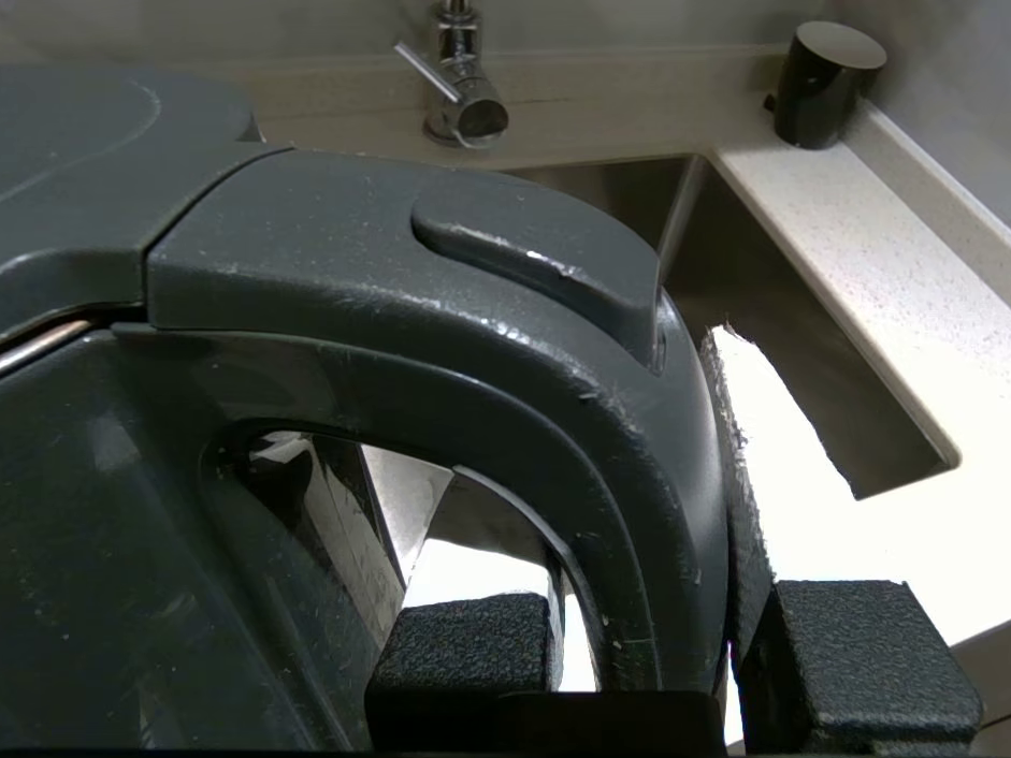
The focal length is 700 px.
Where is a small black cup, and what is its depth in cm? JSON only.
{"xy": [837, 57], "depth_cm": 65.9}
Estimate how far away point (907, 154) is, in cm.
67.3
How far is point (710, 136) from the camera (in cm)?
72.3
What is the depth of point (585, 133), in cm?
68.9
